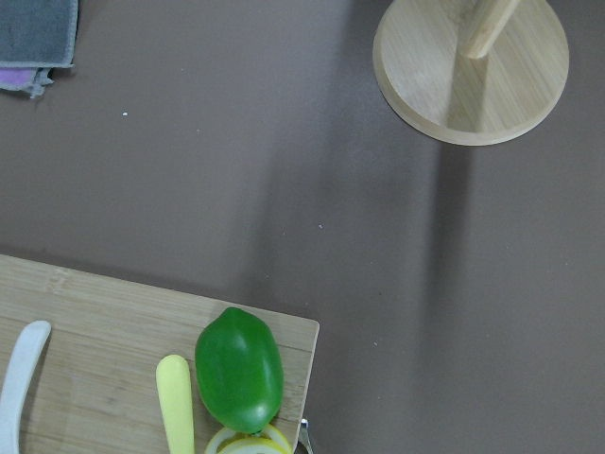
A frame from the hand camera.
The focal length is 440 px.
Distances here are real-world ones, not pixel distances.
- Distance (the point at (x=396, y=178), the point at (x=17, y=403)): 29.6 cm.
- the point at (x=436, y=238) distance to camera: 31.8 cm.
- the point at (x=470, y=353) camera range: 30.0 cm.
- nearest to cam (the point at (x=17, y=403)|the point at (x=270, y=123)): The point at (x=17, y=403).
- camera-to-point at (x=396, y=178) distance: 33.0 cm.
